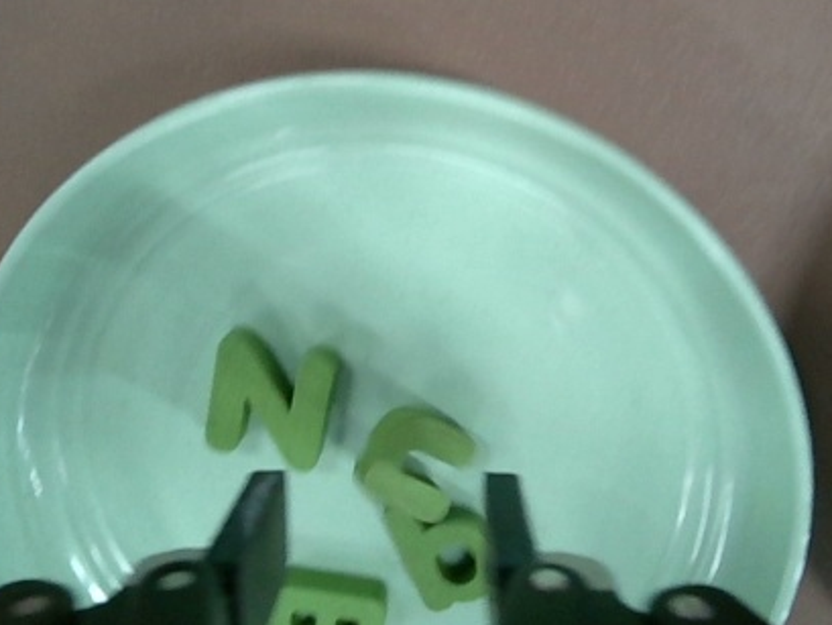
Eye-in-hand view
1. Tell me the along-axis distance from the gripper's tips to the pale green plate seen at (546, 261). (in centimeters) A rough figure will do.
3 centimeters
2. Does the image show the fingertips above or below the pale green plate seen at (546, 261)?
below
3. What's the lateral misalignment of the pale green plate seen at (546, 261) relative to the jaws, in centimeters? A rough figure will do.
right by 4 centimeters
